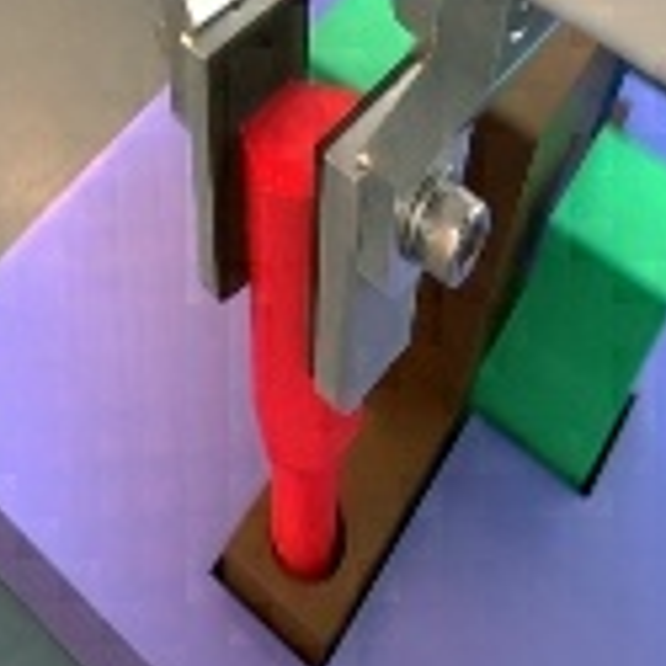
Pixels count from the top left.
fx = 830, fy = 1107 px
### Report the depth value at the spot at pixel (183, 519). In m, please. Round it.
0.21 m

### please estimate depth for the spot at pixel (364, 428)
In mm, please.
216 mm

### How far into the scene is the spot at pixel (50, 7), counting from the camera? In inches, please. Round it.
15 in

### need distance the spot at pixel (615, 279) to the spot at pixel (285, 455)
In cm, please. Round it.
8 cm

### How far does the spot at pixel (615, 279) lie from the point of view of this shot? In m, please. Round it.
0.19 m

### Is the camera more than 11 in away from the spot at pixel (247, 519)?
no

